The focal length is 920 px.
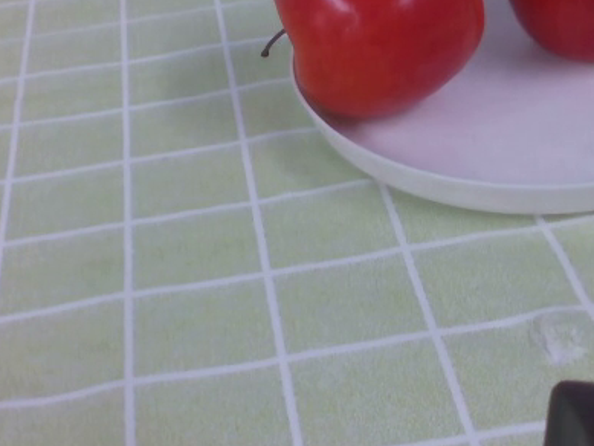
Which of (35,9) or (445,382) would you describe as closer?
(445,382)

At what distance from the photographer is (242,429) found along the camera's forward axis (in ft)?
0.874

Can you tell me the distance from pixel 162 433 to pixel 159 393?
0.015m

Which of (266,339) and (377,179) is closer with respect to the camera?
(266,339)

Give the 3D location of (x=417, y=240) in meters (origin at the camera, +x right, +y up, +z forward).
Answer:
(0.041, -0.006, 0.319)

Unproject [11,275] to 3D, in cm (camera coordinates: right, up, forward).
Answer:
(-10.3, -1.9, 32.8)

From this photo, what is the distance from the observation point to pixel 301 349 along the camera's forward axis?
0.287 m

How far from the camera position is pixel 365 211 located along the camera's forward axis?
33.2cm

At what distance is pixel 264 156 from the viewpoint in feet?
1.194

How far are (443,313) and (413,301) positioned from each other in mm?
11

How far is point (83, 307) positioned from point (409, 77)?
0.142m

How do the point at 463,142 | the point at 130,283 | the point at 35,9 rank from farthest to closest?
1. the point at 35,9
2. the point at 463,142
3. the point at 130,283

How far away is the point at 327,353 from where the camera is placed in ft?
0.935

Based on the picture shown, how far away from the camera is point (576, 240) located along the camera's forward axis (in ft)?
1.019

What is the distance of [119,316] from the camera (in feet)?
1.005

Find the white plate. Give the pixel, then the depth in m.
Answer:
(545,136), 0.352 m

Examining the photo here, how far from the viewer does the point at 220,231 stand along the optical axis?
0.333 metres

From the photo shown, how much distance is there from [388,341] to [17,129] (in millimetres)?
202
